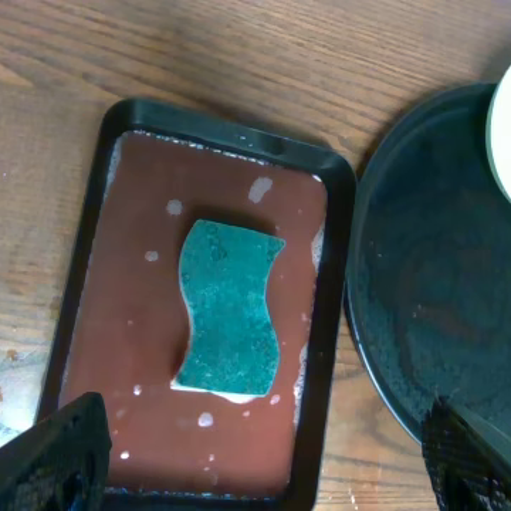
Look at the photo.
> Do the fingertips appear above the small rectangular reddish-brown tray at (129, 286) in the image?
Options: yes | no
no
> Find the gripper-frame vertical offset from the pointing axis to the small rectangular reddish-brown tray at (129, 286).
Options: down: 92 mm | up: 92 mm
down: 92 mm
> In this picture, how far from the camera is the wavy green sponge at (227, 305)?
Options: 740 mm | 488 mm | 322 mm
322 mm
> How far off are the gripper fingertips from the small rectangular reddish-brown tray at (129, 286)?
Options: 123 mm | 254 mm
254 mm
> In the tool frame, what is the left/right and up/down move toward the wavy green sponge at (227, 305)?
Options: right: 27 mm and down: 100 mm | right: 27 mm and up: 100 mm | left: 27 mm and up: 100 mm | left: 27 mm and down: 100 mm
left: 27 mm and down: 100 mm
